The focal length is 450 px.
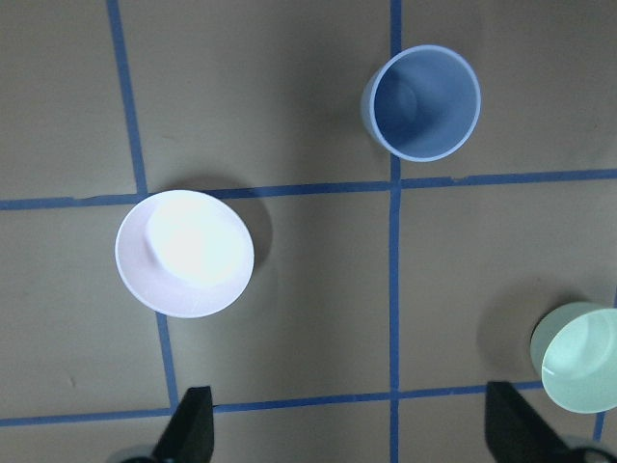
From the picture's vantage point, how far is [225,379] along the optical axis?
481 mm

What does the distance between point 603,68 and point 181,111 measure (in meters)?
0.393

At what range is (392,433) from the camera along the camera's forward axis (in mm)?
510

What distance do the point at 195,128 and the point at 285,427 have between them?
1.103 ft

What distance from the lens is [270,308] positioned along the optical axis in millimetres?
461

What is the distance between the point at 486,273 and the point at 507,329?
0.072 m

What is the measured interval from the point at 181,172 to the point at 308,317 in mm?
193

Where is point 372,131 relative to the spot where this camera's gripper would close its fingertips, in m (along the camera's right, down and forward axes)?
(0.033, -0.133, 0.173)

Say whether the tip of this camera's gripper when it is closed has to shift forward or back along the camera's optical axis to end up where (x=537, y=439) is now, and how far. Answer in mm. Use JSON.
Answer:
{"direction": "back", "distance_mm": 49}

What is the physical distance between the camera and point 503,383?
141mm

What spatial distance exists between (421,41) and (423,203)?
14.8cm

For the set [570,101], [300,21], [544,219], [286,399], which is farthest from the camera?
[286,399]

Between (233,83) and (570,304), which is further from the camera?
(570,304)

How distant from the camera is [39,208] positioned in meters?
0.422

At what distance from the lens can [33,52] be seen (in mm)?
385

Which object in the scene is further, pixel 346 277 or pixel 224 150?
pixel 346 277

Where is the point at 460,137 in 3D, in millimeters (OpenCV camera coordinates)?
(108, -70, 324)

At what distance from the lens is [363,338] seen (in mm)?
477

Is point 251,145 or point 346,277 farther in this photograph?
point 346,277

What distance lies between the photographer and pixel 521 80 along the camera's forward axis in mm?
414

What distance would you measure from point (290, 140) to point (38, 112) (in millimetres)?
227

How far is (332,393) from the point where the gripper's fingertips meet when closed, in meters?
0.353

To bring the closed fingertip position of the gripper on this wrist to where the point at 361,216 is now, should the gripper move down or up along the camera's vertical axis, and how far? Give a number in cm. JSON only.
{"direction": "up", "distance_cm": 7.4}

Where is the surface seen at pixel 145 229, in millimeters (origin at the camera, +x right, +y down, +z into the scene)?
(-157, -4, 423)

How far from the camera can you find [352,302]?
0.465 meters

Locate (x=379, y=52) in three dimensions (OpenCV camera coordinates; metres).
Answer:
(0.061, -0.162, 0.401)

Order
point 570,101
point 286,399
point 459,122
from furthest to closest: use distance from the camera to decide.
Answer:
point 286,399
point 570,101
point 459,122
